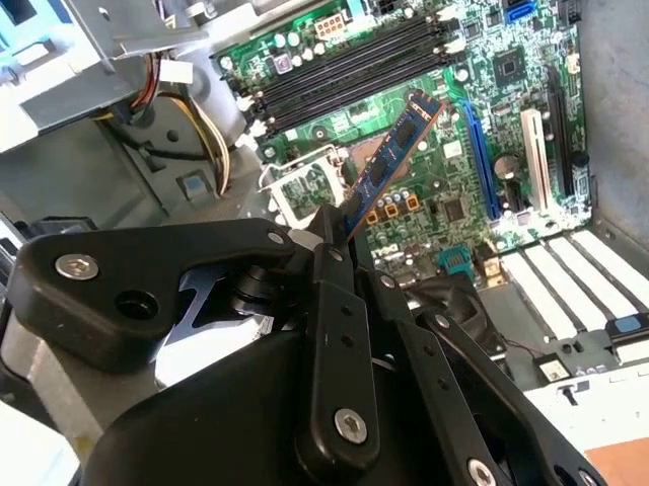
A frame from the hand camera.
farther-by the point at 639,141 vs the point at 16,326 (cm):
19.5
3D dist the point at 53,399 to the point at 313,403 (cm):
4.3
camera depth of the point at 53,399 (cm):
6.5
3D dist the point at 16,326 to the point at 56,45 (cm):
13.8
camera depth of the point at 101,393 (cm):
6.3
